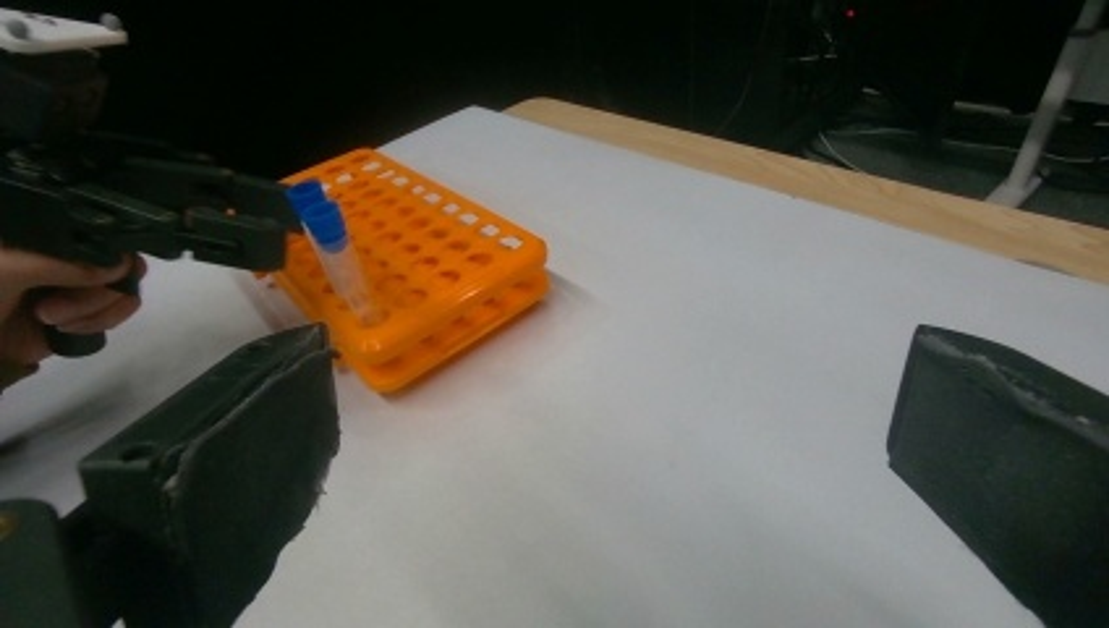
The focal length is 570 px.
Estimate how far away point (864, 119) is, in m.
1.869
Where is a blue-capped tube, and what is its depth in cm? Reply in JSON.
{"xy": [317, 210], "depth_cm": 25.2}
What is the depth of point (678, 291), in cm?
35.4
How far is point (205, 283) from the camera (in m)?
0.438
